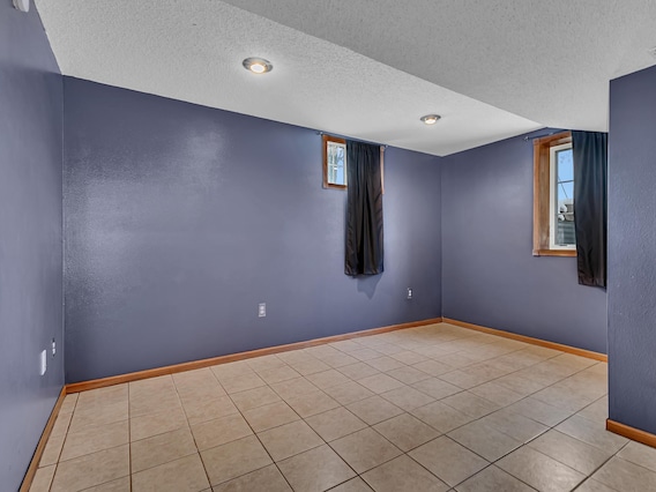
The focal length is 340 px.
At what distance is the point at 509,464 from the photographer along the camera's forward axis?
1697mm

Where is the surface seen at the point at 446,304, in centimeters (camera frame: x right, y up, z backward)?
(176, -86, -489)

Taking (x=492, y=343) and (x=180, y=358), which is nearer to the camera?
(x=180, y=358)

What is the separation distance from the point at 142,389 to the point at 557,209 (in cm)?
449

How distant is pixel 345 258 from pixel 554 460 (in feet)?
9.03

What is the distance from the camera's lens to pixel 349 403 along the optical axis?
7.97 feet

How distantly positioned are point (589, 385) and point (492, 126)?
8.80 ft

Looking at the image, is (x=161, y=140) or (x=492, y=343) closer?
(x=161, y=140)

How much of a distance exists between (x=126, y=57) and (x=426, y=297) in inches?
167

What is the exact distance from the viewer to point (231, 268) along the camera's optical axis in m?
3.39

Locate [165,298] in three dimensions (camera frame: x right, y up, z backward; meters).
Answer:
(-1.45, -0.47, -3.08)

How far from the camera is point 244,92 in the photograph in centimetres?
295

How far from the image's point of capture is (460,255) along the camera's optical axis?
4.67 m

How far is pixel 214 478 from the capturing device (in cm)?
169

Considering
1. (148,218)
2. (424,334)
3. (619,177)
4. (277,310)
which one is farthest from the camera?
(424,334)

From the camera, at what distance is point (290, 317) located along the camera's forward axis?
371 centimetres

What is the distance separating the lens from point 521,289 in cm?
393

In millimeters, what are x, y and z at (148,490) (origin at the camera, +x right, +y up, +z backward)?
(-843, -1152, -1626)

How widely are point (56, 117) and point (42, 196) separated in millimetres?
779

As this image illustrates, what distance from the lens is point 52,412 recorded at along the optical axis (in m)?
2.28

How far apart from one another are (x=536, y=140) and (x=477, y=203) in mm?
1016

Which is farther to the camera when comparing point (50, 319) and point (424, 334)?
point (424, 334)

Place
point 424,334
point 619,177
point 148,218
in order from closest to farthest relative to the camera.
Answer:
point 619,177 → point 148,218 → point 424,334
